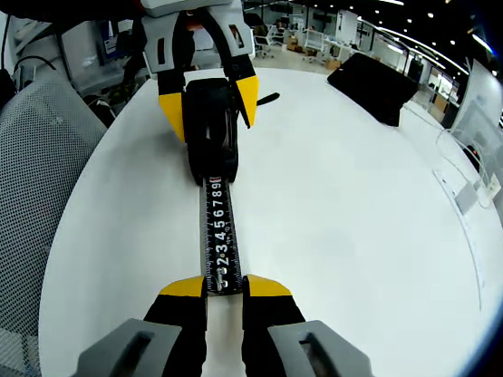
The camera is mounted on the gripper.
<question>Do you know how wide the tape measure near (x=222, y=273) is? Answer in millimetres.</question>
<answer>Probably around 23 millimetres.</answer>
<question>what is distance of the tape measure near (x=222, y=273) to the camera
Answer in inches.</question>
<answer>It's about 4.6 inches away.</answer>
